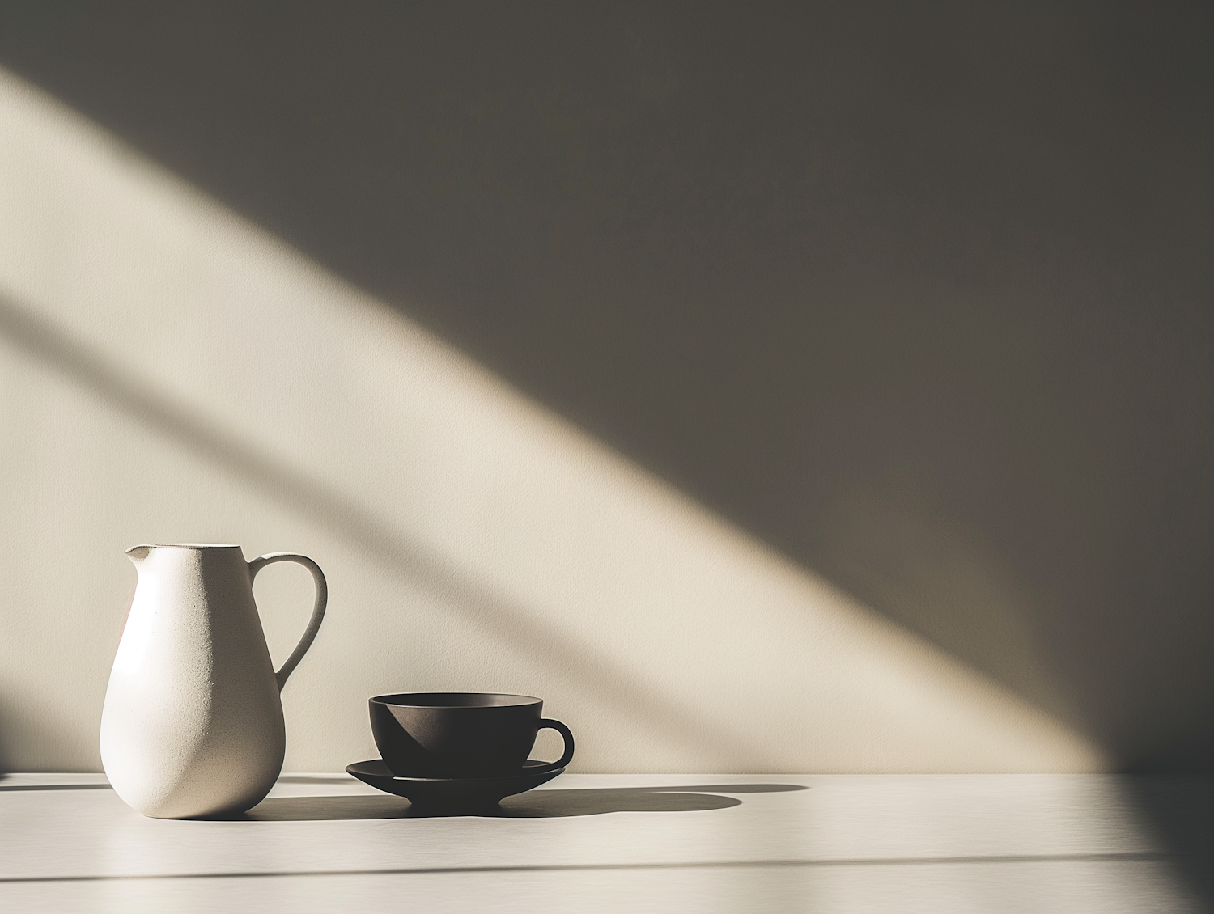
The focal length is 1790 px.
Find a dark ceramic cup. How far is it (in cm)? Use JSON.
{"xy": [461, 734], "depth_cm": 105.0}
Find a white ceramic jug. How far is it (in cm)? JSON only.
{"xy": [198, 683], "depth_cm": 102.7}
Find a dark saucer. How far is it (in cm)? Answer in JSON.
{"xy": [453, 785], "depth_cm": 104.4}
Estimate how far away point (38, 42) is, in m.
1.218
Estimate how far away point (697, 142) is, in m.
1.217
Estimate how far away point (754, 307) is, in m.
1.211
